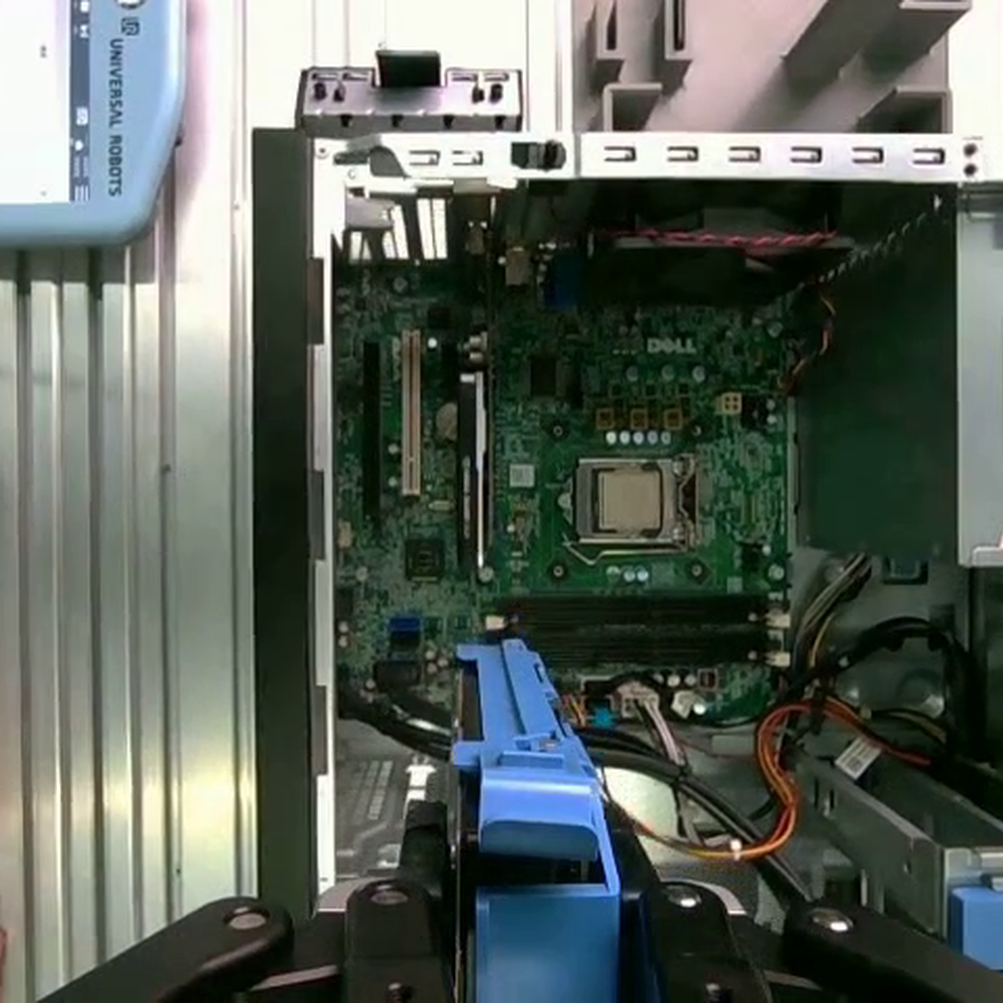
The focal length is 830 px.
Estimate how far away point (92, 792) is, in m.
0.459
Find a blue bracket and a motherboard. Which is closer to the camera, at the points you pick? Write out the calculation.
Blue bracket: at (546, 939), depth ≈ 11.4 cm
Motherboard: at (561, 469), depth ≈ 44.2 cm
Comparison: 11.4 < 44.2
Closer: blue bracket
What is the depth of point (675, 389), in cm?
44.3
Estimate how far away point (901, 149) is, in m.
0.288
